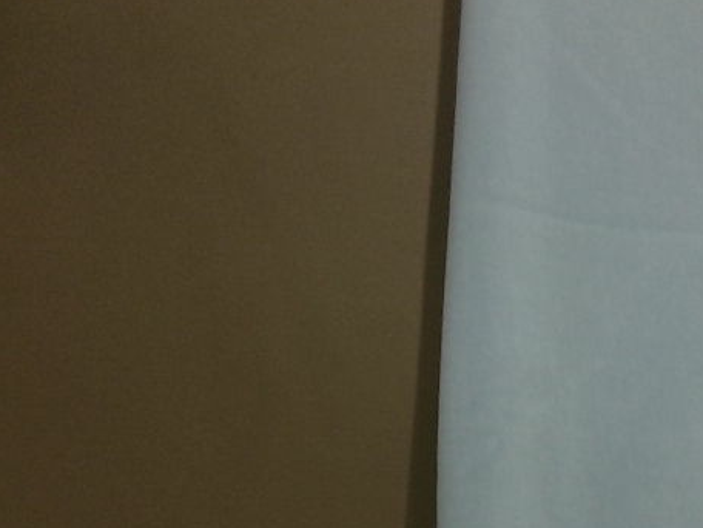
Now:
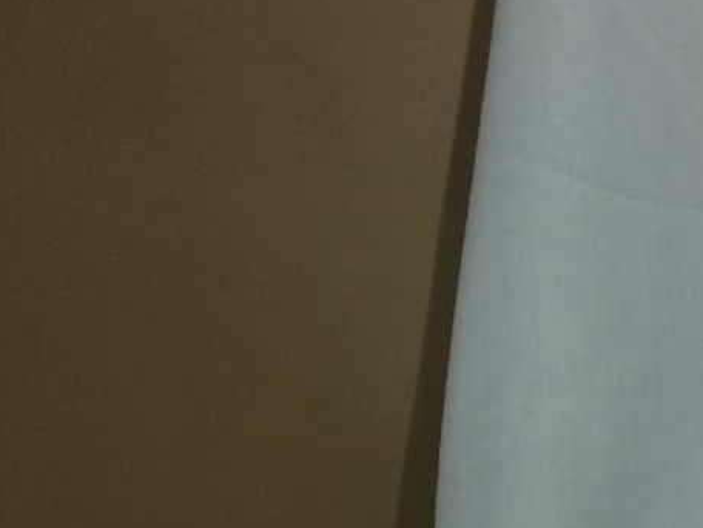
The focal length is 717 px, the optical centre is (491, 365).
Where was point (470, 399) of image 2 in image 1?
[465, 410]
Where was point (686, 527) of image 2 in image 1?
[661, 507]
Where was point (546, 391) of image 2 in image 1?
[530, 398]
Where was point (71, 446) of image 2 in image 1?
[123, 478]
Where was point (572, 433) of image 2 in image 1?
[556, 432]
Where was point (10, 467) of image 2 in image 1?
[71, 499]
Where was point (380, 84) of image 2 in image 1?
[366, 139]
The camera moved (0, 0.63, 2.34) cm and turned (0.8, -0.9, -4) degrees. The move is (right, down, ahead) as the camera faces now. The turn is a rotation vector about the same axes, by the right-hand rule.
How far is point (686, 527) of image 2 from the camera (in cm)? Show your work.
Match in image 1: (661, 507)
Lens distortion: small
Corrected for the turn = (661, 507) rotated by (-0.8, 0.9, 4) degrees = (663, 530)
Disparity in x = 663 - 686 = -23 px
Pixels from centre = 663 - 491 = 172 px
Depth = (focal length · move right - pixels from centre · move ahead) / disparity = (717 · 0 - 172 · 2.34) / (-23) = (0 - 402.48) / (-23) = -402.48 / (-23) = 17.5 cm
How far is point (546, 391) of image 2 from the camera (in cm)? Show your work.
Match in image 1: (530, 398)
Lens distortion: small
Corrected for the turn = (530, 398) rotated by (-0.8, 0.9, 4) degrees = (539, 411)
Disparity in y = 411 - 391 = 20 px
Pixels from centre = 411 - 365 = 46 px
Depth = (focal length · move down - pixels from centre · move ahead) / disparity = (717 · 0.63 - 46 · 2.34) / 20 = (451.71 - 107.64) / 20 = 344.07 / 20 = 17.2 cm
